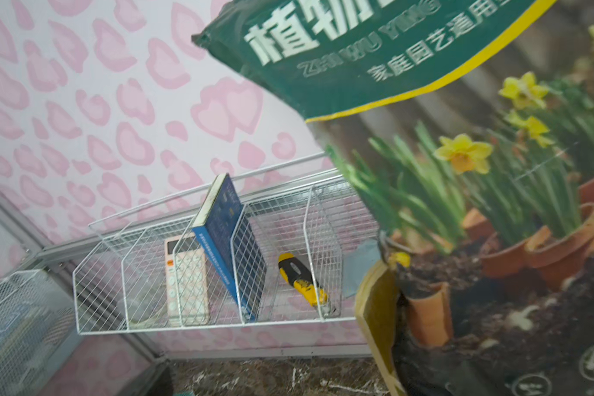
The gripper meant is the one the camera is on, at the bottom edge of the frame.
Input: Camera view: the yellow-green fertilizer bag at pixel (453, 70) left or right of the gripper?
(A) left
(B) right
Output: (B) right
Input: How far above or below the gripper's pointing line does the yellow-green fertilizer bag at pixel (453, 70) sit in the in-hand camera?
(A) 8.3 centimeters up
(B) 8.3 centimeters down
Output: (A) 8.3 centimeters up
Input: Forward distance along the approach axis, fingertips to the yellow-green fertilizer bag at pixel (453, 70)?
(A) 9.7 centimeters
(B) 1.3 centimeters
(C) 2.5 centimeters
(D) 5.0 centimeters
Output: (A) 9.7 centimeters
